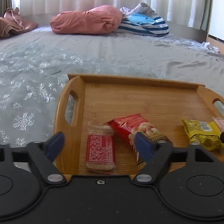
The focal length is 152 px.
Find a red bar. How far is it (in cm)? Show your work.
Position in the image: (100, 152)
Opposite edges: (86, 149), (114, 148)
Apparent size = sqrt((114 - 86)^2 + (149 - 148)^2) = 28 px
Actual size: about 3.5 cm
Depth = focal length * actual size / apparent size = 152 * 3.5 / 28 = 19.0 cm
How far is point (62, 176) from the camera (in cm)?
6.1
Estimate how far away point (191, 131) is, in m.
0.207
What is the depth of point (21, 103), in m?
0.260
